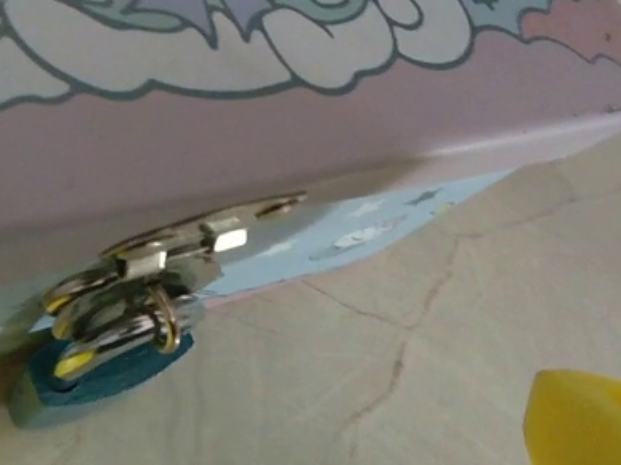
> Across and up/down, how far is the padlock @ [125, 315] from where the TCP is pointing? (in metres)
left: 0.017; up: 0.018
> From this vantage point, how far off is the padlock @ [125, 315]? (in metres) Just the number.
0.084
